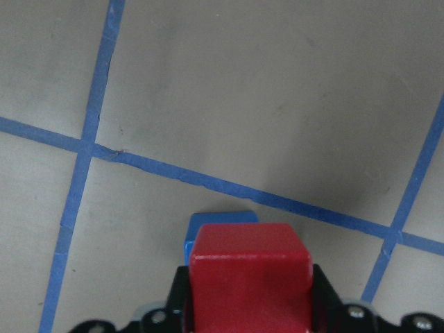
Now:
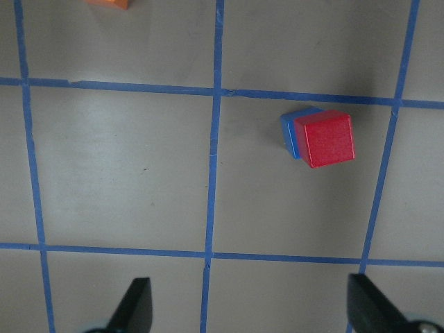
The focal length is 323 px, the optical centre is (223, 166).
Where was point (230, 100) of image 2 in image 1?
[107, 168]
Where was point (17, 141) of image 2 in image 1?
out of view
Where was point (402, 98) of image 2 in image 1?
[404, 230]
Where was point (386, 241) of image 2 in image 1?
out of view
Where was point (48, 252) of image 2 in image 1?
out of view
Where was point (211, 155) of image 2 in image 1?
[58, 253]
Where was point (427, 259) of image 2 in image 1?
out of view
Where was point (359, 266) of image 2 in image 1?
out of view
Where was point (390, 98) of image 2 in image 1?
[384, 226]
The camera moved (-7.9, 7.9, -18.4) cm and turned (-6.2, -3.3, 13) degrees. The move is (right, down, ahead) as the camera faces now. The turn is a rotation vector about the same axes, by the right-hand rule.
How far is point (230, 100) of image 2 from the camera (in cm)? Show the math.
Match in image 1: (107, 168)
Lens distortion: small
Without the rotation = (107, 168) rotated by (6.2, 3.3, -13) degrees = (127, 157)
Parallax in x = 127 − 230 = -103 px
Pixels from centre = 127 − 223 = -96 px
Depth = (focal length × move right − pixels from centre × move ahead) / parallax = (323 × (-7.9) − (-96) × (-18.4)) / (-103) = (-2551.7 − 1766.4) / (-103) = -4318.1 / (-103) = 41.9 cm
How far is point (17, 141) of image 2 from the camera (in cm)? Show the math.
Match in image 1: out of view, so can't triangulate
Depth ≈ 43.1 cm
